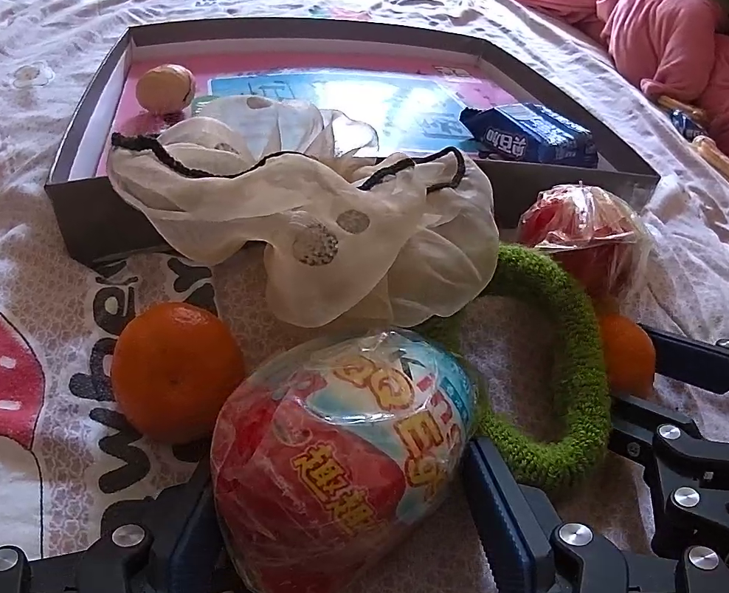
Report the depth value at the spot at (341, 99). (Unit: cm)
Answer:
26.6
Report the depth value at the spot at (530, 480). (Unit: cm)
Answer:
11.2
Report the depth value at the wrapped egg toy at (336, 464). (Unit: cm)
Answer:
8.2
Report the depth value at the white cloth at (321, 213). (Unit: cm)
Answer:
11.2
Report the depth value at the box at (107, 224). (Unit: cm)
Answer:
14.4
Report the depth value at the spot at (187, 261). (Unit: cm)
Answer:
15.3
